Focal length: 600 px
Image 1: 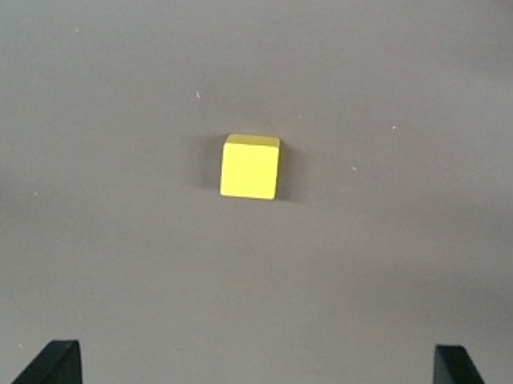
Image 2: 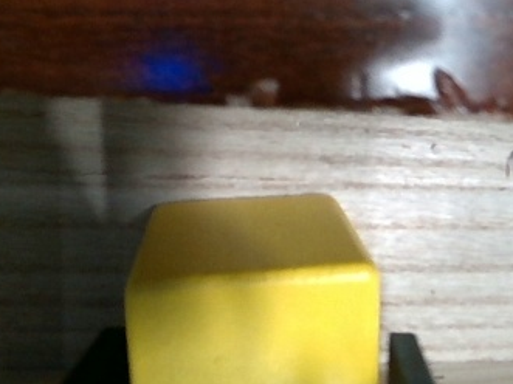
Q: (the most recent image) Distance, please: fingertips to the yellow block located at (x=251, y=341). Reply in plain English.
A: Close to 5.1 cm.
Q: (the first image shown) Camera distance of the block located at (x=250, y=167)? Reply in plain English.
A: Maybe 54.3 cm.
